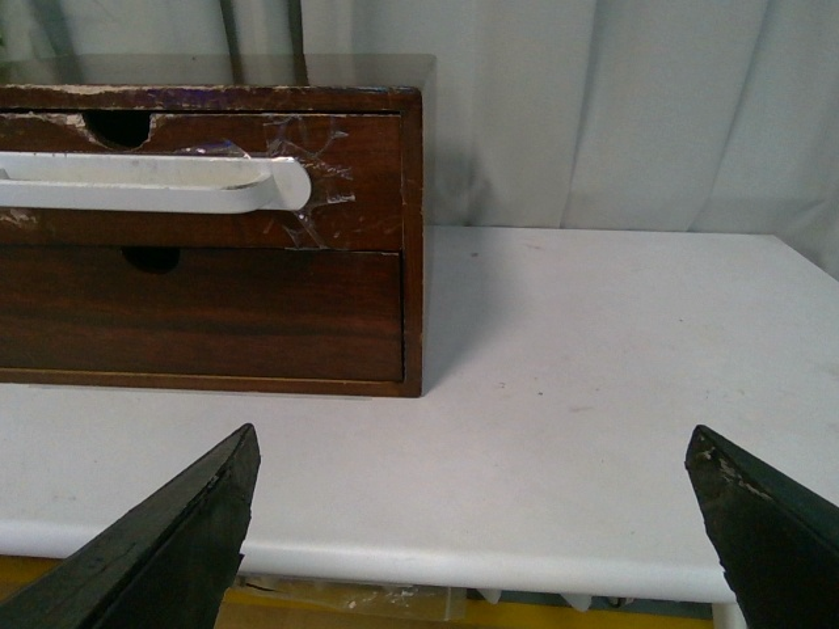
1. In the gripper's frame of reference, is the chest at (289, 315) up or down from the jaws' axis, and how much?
10.4cm down.
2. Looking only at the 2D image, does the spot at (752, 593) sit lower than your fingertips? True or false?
True.
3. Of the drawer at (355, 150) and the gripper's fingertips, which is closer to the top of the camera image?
The drawer at (355, 150).
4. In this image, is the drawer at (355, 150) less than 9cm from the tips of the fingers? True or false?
False.
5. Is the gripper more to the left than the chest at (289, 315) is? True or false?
False.
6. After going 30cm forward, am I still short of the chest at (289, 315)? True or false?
False.
